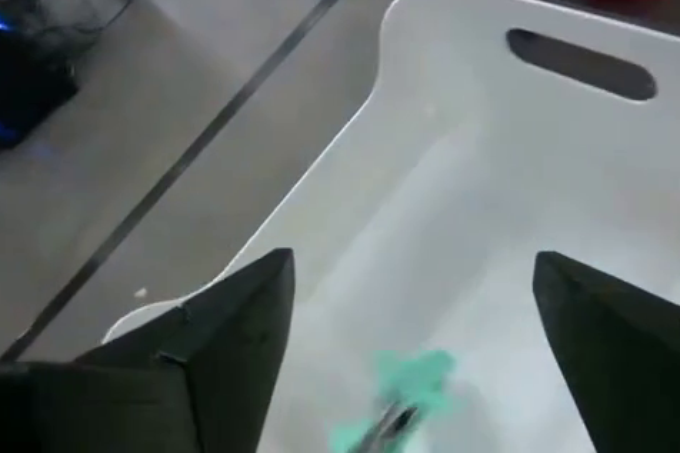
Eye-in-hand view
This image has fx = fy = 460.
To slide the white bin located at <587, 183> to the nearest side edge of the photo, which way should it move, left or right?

Right.

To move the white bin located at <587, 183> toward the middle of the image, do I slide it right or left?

Left.

